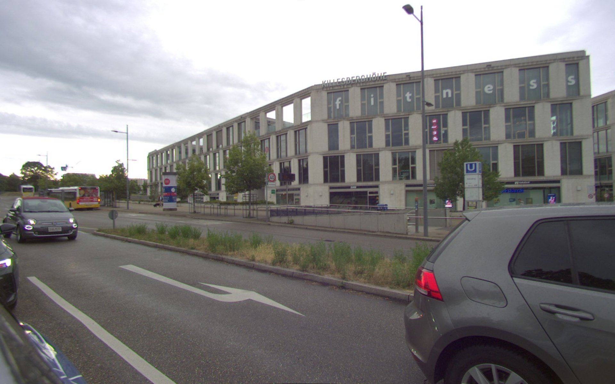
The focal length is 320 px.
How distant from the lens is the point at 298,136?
43.4m

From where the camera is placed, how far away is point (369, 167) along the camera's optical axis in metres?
39.3

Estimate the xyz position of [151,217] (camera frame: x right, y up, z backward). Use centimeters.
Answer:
(-1424, -241, -3009)

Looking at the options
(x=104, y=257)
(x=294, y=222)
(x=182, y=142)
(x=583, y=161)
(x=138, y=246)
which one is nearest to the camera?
(x=104, y=257)

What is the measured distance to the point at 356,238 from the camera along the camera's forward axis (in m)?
14.5

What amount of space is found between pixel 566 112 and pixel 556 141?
5.39 metres

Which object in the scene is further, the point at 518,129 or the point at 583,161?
the point at 518,129

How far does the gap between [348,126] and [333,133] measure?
164 inches

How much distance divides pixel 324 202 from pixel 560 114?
28168 millimetres

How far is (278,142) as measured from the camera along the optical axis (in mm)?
47758

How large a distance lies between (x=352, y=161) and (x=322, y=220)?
2218cm

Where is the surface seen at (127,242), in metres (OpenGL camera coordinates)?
(-5.99, -1.72, -10.97)

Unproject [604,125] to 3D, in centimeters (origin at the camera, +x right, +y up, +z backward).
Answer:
(4370, 927, -4629)

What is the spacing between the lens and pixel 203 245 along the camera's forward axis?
9332 millimetres

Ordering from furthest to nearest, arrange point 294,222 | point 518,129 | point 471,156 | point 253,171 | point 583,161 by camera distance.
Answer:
1. point 518,129
2. point 583,161
3. point 471,156
4. point 253,171
5. point 294,222

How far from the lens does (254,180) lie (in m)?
26.6

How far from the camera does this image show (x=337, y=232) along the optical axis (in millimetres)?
16657

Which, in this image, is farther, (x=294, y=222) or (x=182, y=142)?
(x=182, y=142)

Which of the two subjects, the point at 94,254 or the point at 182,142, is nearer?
the point at 94,254

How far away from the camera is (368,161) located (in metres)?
39.1

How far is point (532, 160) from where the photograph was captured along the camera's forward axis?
37.5 meters

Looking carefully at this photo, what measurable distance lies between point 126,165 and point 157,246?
34926 mm

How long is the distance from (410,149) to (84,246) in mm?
34064
